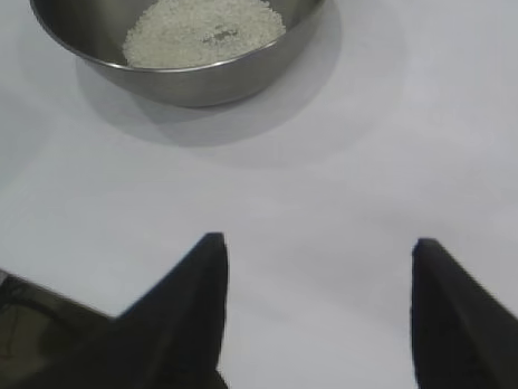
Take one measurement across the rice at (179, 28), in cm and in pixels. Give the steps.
True span: about 8.9 cm
Opposite edges: (126, 37), (278, 13)
Span in the image = sqrt((278 - 126)^2 + (37 - 13)^2) = 154 px
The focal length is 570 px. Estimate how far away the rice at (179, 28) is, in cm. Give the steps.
Distance from the camera = focal length * true span / span in the image = 570 * 8.9 / 154 = 32.9 cm
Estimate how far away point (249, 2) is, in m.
0.347
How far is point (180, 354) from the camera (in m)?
0.083
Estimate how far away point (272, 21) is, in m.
0.338
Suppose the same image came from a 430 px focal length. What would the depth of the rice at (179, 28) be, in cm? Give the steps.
Distance from the camera = focal length * true span / span in the image = 430 * 8.9 / 154 = 24.9 cm
